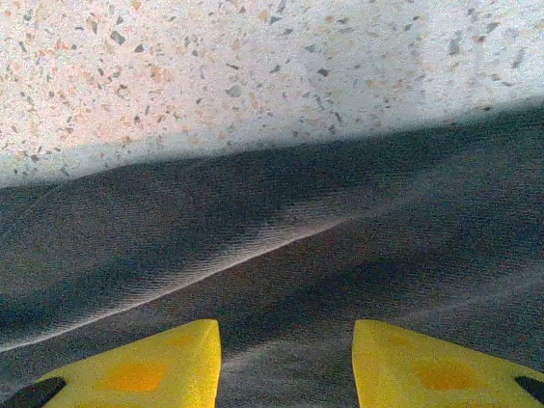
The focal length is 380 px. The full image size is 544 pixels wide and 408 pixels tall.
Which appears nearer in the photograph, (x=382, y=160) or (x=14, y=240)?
(x=382, y=160)

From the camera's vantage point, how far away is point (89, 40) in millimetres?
118

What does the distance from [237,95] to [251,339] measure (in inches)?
3.23

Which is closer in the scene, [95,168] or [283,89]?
[283,89]

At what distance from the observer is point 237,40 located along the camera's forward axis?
0.356 feet

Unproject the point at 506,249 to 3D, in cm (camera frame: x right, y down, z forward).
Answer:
(6.9, 1.3, 10.8)

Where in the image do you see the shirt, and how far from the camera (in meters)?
(355,232), 0.117 meters

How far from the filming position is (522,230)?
0.349ft

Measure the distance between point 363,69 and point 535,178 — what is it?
0.06 meters

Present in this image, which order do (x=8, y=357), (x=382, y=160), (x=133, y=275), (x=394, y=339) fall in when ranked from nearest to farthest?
(x=394, y=339) → (x=382, y=160) → (x=133, y=275) → (x=8, y=357)

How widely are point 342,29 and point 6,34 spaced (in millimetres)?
110

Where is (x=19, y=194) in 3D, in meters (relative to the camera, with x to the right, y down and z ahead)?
(-0.090, -0.003, 0.136)

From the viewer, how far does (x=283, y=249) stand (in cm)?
12.3

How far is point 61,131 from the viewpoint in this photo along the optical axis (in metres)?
0.13

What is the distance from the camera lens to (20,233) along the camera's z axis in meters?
0.14

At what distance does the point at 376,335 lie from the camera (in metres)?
0.08

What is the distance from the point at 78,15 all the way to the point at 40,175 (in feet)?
0.20

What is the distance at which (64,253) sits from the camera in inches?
5.36
